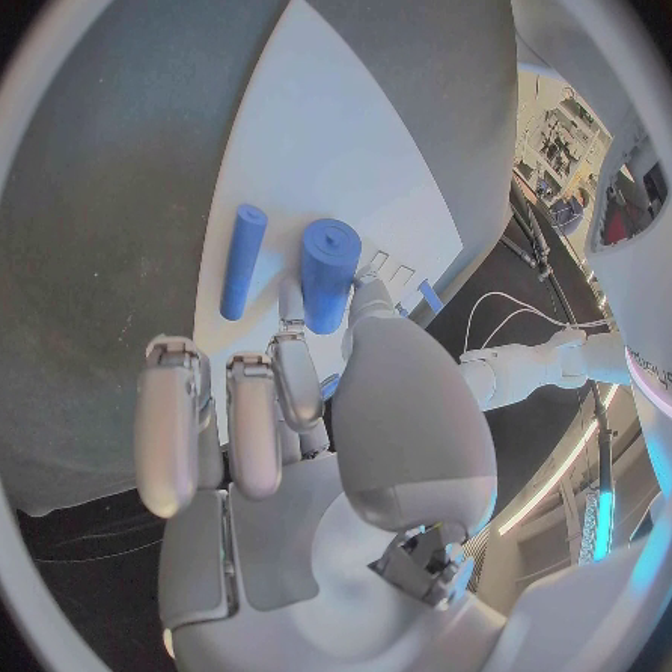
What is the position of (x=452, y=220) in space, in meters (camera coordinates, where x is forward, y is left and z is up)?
(0.225, -0.153, 0.121)

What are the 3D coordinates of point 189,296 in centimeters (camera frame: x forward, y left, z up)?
(9.6, 8.2, 1.8)

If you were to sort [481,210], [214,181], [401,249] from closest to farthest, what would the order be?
[214,181] → [401,249] → [481,210]

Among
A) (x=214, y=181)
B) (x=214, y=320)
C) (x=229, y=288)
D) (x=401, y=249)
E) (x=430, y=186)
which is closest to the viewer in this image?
(x=214, y=181)

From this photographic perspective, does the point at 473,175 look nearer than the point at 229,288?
No

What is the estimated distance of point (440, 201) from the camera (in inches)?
6.98

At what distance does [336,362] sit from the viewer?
0.330 metres

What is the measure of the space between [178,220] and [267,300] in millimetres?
73

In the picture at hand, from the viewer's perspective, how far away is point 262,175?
76 mm

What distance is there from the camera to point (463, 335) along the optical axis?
714 mm

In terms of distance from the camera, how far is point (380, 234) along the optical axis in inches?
6.18

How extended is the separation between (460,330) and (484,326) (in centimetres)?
9.7

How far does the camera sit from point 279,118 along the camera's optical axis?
0.204ft

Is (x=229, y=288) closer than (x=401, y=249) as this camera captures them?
Yes

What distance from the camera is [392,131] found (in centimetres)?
9.5

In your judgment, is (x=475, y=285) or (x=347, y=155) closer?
(x=347, y=155)

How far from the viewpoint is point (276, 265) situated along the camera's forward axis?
0.389ft

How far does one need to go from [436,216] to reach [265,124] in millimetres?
193

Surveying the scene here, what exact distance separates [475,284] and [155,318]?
34.00 inches

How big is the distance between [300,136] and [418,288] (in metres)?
0.262

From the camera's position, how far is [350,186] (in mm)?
108

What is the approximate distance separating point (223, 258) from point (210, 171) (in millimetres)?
37

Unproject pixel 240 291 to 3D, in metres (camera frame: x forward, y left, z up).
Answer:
(0.094, 0.048, 0.018)
